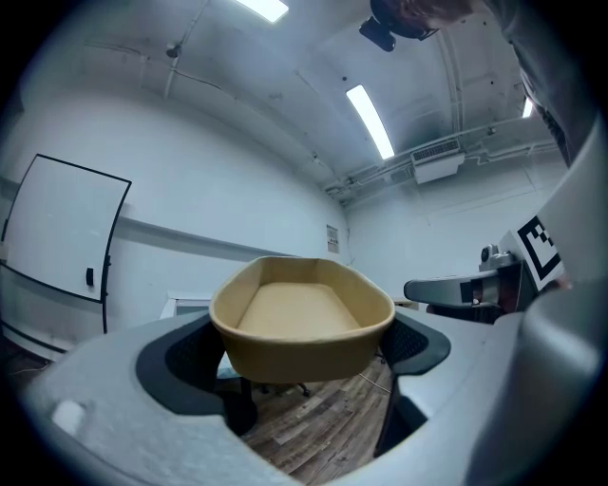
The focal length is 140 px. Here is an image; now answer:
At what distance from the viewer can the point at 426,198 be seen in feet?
7.459

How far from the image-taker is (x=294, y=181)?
2306 mm

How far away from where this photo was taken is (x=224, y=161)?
1445 mm

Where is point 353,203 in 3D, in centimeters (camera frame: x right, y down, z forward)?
(124.2, -92.3, 335.6)

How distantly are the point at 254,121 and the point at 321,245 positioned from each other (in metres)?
2.184

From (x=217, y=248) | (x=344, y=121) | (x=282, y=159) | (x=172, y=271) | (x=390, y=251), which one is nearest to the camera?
(x=172, y=271)

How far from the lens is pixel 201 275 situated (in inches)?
47.82

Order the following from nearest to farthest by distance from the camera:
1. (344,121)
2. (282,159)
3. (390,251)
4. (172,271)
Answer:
(172,271), (344,121), (282,159), (390,251)

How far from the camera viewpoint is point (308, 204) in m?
2.469

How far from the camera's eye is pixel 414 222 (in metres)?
2.395

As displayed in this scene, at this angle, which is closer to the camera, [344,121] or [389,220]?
[344,121]

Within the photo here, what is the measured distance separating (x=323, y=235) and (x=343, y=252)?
74.6 centimetres

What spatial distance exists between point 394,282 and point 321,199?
7.218 ft

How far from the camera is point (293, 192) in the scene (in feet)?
7.317

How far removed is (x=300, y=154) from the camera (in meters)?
2.158

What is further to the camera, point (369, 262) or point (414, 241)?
point (369, 262)

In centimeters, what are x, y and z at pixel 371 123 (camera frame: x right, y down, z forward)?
(82.0, -140.5, 133.4)

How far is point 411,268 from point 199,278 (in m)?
3.261

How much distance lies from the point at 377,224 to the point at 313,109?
2466 millimetres

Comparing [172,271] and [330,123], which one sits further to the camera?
[330,123]

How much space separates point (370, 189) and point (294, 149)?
6.588ft

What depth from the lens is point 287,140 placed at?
1.903 meters

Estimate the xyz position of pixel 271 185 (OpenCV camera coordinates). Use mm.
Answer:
(-451, -782, 1916)
